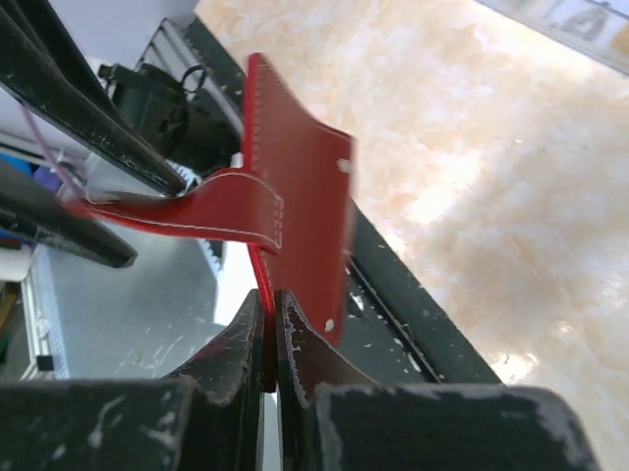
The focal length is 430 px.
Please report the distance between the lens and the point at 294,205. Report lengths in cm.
14.3 centimetres
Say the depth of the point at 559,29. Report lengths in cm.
28.8 centimetres
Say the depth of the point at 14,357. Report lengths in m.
2.754 metres
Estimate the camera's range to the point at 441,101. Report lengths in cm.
33.6 centimetres
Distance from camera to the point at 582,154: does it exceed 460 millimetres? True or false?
false
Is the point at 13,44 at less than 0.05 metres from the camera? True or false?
false
